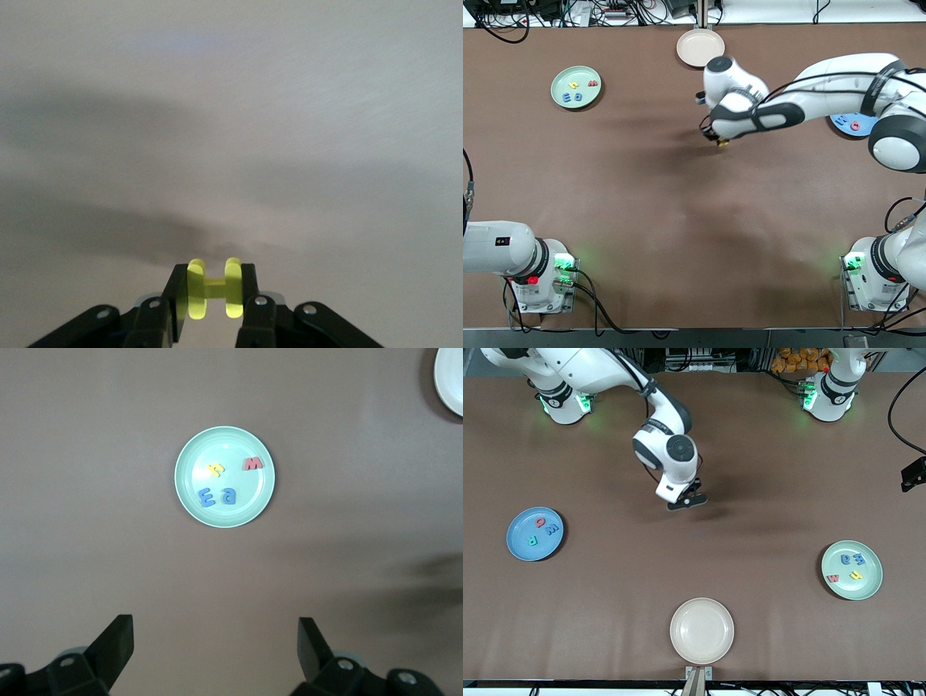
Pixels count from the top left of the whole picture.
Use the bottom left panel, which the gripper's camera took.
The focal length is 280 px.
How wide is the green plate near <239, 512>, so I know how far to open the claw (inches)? I'd estimate 7.9 inches.
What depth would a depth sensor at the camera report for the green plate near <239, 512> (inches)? About 23.0 inches from the camera.
